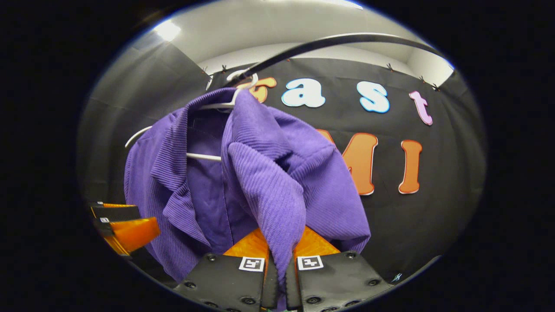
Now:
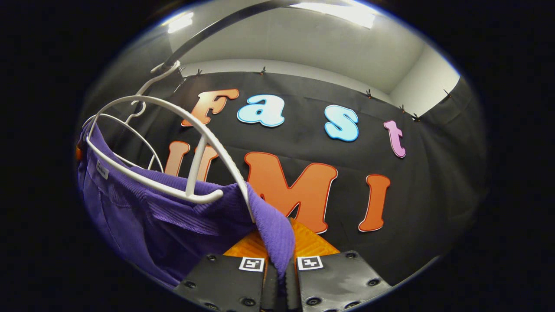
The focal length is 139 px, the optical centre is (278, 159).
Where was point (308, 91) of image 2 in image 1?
[337, 70]
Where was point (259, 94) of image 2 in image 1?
[295, 79]
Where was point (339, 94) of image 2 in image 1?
[364, 71]
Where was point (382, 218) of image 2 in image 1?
[417, 181]
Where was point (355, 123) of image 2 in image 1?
[385, 96]
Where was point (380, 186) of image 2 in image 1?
[414, 151]
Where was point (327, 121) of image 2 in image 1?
[361, 96]
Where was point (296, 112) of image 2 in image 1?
[333, 91]
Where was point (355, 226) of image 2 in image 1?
[396, 188]
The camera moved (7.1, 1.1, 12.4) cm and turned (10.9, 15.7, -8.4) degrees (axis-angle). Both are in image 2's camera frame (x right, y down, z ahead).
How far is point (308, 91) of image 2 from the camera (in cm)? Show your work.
Match in image 1: (337, 70)
Lens distortion: too large to triangulate
Depth by eye ≈ 76.1 cm
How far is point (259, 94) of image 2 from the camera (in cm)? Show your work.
Match in image 1: (295, 79)
Lens distortion: too large to triangulate
Depth by eye ≈ 73.5 cm
